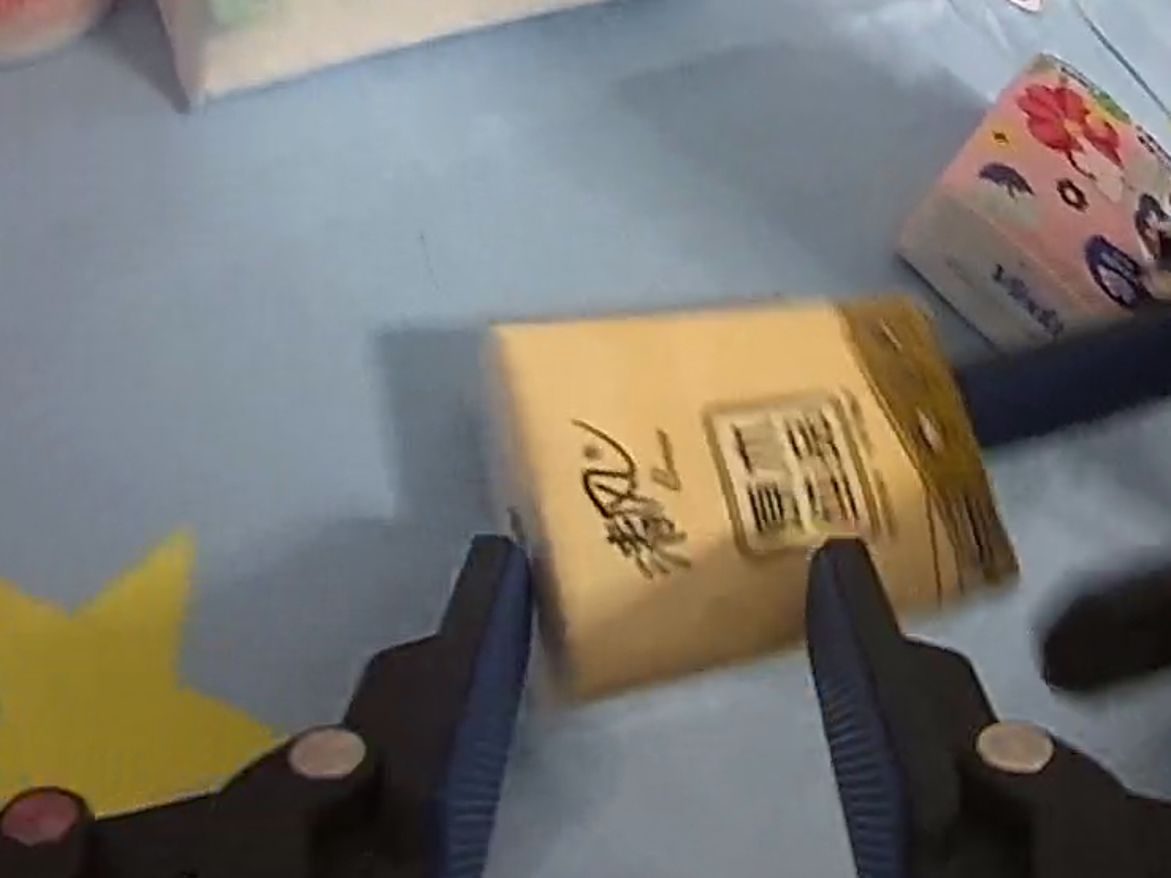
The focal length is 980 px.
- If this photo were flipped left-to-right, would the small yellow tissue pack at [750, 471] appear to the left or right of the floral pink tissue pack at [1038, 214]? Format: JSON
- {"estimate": "right"}
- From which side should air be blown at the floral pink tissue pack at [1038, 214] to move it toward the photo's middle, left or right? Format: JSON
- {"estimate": "right"}
